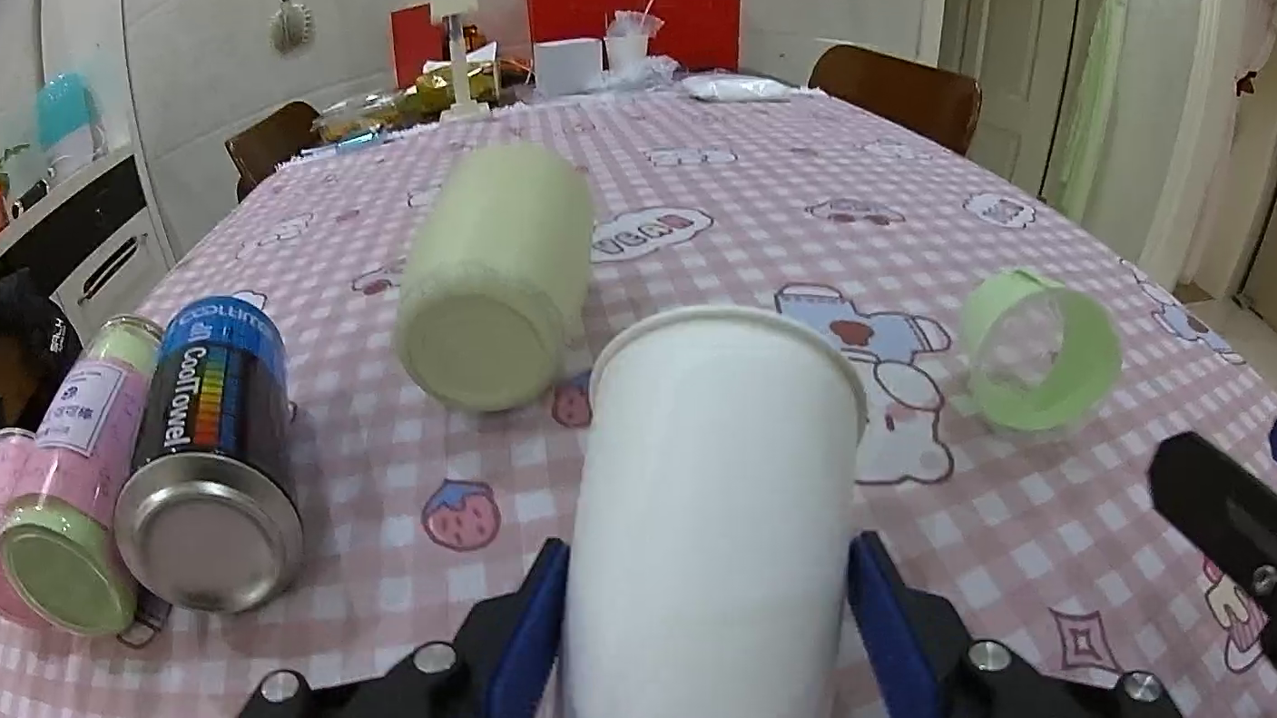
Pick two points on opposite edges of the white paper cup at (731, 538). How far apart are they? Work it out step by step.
True span ~ 5.4 cm
Edge pixels: (577, 520), (846, 552)
Span in the image = sqrt((846 - 577)**2 + (552 - 520)**2) = 271 px
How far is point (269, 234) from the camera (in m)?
0.363
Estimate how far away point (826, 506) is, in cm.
10.7
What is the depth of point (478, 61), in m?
0.719
